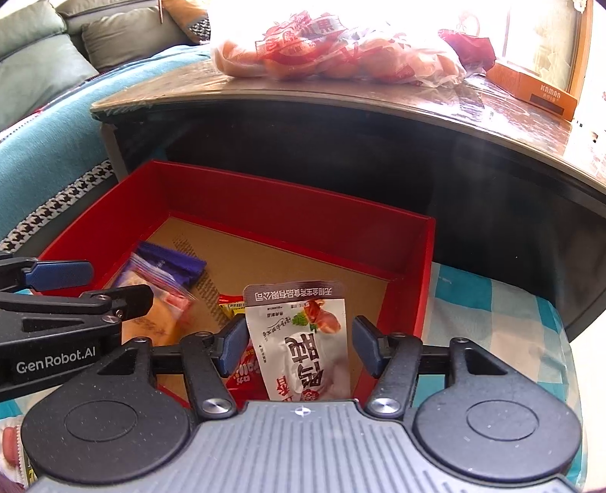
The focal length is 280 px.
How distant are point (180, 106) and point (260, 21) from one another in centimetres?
10.2

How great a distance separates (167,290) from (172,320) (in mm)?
27

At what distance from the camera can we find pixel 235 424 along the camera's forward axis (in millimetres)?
50

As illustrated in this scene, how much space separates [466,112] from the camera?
0.165m

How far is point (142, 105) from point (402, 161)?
231 millimetres

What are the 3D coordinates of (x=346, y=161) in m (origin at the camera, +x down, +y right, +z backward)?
(-0.064, 0.032, -0.205)

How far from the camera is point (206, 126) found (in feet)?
0.731

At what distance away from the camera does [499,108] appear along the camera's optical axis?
7.83 inches

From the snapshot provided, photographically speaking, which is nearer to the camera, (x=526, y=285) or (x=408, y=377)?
(x=408, y=377)

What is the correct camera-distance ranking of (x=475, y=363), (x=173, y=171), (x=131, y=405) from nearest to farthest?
(x=131, y=405) → (x=475, y=363) → (x=173, y=171)

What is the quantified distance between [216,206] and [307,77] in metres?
0.147

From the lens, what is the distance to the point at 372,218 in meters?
0.211

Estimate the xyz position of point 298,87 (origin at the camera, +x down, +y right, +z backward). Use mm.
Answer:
(-114, -3, -183)

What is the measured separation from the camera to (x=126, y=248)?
10.19 inches

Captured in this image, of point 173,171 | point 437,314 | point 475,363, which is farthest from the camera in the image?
point 173,171

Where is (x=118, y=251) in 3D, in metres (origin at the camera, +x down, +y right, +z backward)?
(0.004, -0.190, -0.251)

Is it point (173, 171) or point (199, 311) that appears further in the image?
point (173, 171)

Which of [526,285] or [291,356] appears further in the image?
[526,285]

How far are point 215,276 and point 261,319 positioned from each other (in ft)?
0.362

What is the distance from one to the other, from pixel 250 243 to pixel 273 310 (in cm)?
12.9

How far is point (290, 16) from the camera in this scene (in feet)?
0.572

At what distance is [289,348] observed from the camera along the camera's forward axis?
149mm

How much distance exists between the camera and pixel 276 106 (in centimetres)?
18.4
